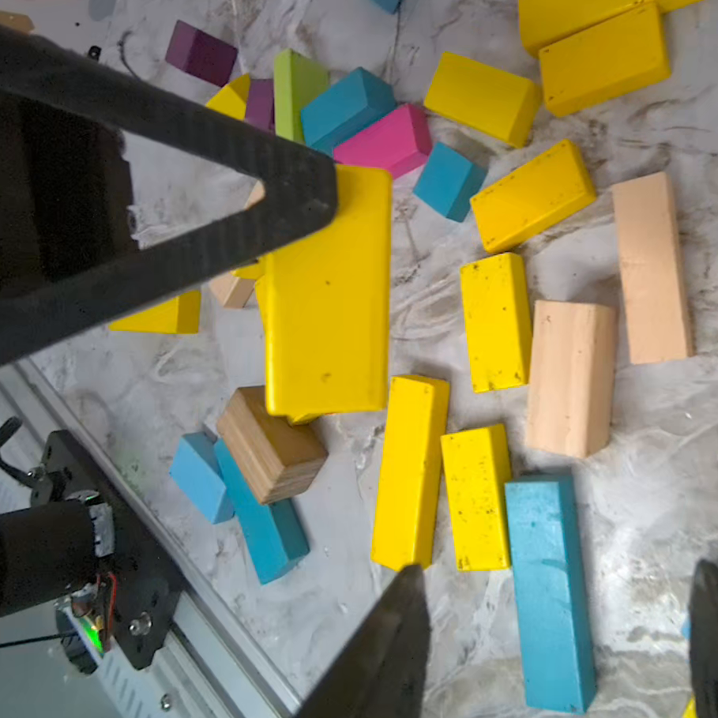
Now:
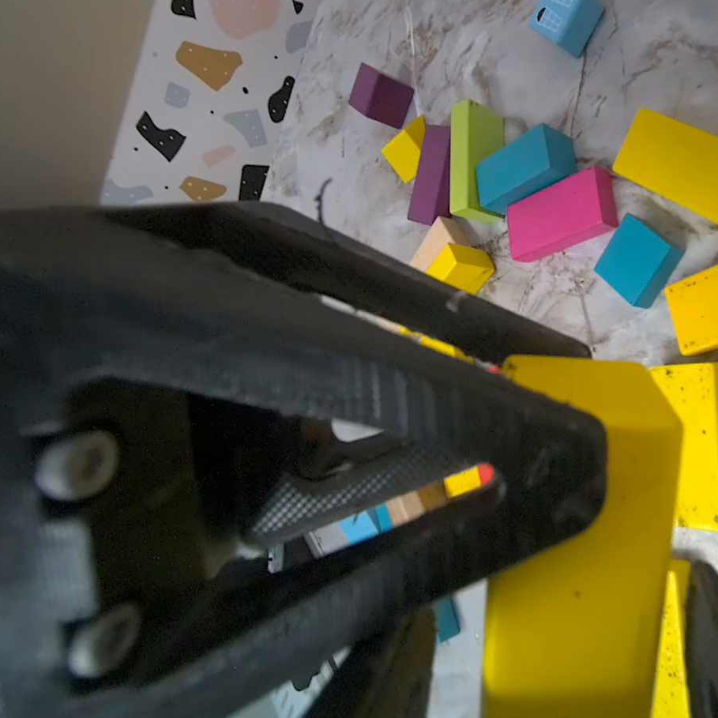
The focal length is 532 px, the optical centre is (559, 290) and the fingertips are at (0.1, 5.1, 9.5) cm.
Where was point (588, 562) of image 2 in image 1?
[333, 258]
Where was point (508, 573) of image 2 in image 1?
[277, 260]
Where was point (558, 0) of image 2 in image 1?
out of view
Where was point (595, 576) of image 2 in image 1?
[338, 269]
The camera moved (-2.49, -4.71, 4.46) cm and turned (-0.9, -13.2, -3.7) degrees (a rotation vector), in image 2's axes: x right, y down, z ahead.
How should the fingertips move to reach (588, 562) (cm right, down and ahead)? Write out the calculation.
Same point in image 1: (333, 258)
Lens distortion: small
With the camera's turn undone = (333, 258) rotated by (0.9, 13.2, 3.7) degrees = (469, 242)
Disparity in y = 242 − 562 = -320 px
Pixels from centre = 242 − 290 = -48 px
Depth = (focal length × move down − pixels from centre × move ahead) ÷ disparity = (532 × (-4.71) − (-48) × 4.46) ÷ (-320) = (-2505.72 − (-214.08)) ÷ (-320) = -2291.64 ÷ (-320) = 7.2 cm
Right of the camera ≈ 0.4 cm
Down from the camera ≈ 3.4 cm
Offset = (right, down, depth) − fingertips = (0.4, 3.4, 7.2) − (0.1, 5.1, 9.5) = (0.3, -1.7, -2.3) cm
Between the fingers? no
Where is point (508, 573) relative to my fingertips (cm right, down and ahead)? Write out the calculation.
Same point in image 1: (277, 260)
Lens distortion: small
With the camera's turn undone = (277, 260) rotated by (0.9, 13.2, 3.7) degrees = (421, 242)
Disparity in y = 242 − 573 = -331 px
Pixels from centre = 242 − 290 = -48 px
Depth = (focal length × move down − pixels from centre × move ahead) ÷ disparity = (532 × (-4.71) − (-48) × 4.46) ÷ (-331) = (-2505.72 − (-214.08)) ÷ (-331) = -2291.64 ÷ (-331) = 6.9 cm
Right of the camera ≈ -0.7 cm
Down from the camera ≈ 3.5 cm
Offset = (right, down, depth) − fingertips = (-0.7, 3.5, 6.9) − (0.1, 5.1, 9.5) = (-0.8, -1.6, -2.6) cm
Between the fingers? no
